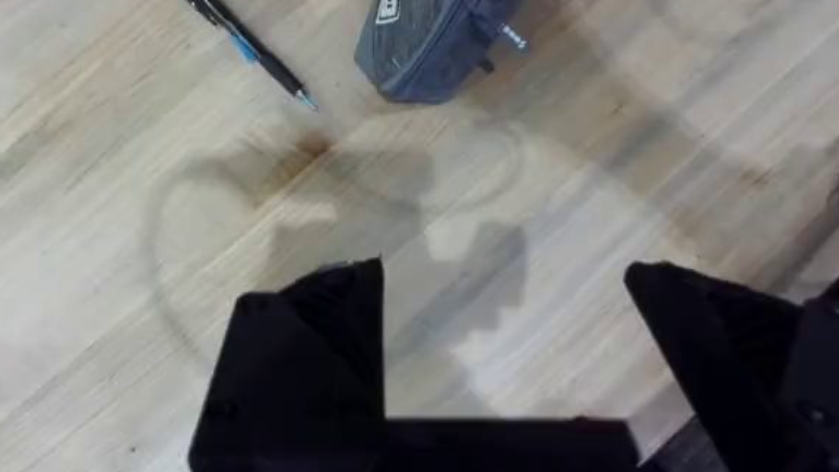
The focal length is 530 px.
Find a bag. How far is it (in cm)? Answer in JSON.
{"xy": [440, 31], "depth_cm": 31.6}
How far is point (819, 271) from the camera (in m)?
0.454
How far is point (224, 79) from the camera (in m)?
0.378
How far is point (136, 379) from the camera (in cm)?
37.8
